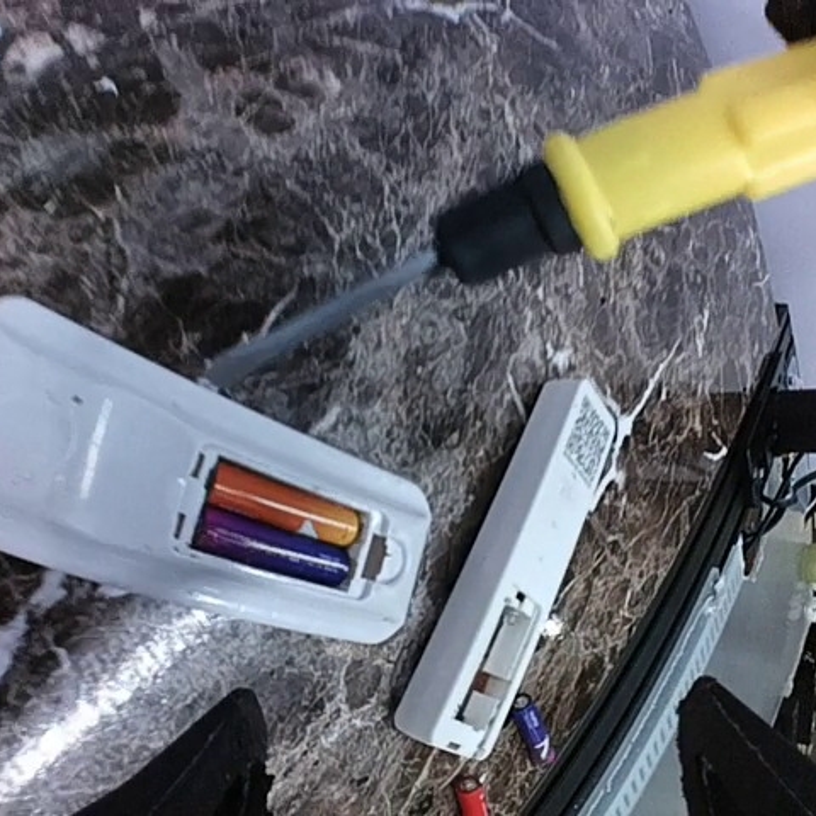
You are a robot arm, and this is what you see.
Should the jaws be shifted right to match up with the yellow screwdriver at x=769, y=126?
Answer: yes
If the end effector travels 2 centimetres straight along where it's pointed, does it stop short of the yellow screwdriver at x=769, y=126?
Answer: no
